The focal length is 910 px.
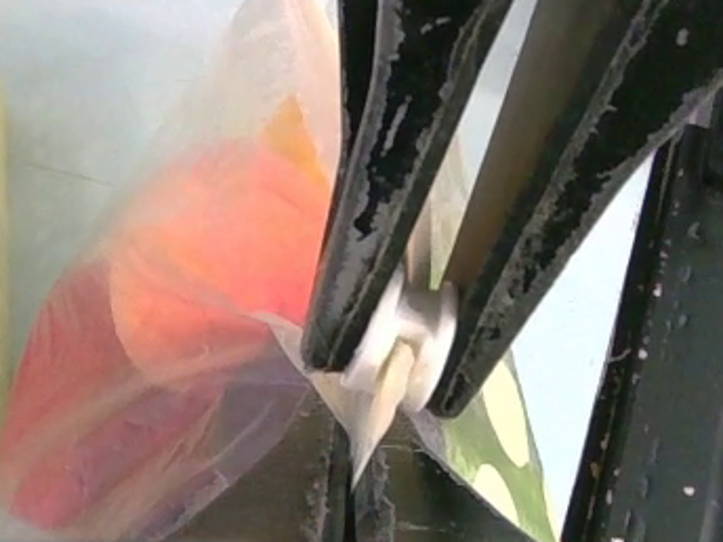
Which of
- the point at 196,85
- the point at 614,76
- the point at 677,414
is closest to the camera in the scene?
the point at 614,76

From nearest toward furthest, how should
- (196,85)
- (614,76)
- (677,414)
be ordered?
1. (614,76)
2. (677,414)
3. (196,85)

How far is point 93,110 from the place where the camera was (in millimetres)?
446

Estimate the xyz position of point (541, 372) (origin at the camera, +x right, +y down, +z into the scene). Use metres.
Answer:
(0.079, 0.045, 0.397)

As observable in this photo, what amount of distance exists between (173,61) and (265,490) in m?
0.40

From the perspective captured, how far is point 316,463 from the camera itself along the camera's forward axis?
4.02 inches

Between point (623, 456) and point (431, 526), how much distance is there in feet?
1.04

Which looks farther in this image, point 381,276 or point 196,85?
point 196,85

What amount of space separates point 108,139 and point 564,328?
0.23m

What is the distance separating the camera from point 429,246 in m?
0.10

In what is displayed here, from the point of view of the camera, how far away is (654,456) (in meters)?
0.38

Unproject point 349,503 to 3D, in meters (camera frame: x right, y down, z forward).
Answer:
(-0.001, 0.024, 0.093)

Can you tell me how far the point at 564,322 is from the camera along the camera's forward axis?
40.7 centimetres

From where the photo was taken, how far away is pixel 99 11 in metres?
0.47

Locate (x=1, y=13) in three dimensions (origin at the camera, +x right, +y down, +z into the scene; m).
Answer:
(-0.188, -0.134, 0.471)

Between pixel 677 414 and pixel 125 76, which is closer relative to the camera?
pixel 677 414

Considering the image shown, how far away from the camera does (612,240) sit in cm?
42.9

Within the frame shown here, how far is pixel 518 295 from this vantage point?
0.10 metres

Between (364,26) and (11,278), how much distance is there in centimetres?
34.3

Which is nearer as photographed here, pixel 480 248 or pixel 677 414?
pixel 480 248

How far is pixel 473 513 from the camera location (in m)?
0.09

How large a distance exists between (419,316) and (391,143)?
23 millimetres

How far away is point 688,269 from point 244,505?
1.207 ft
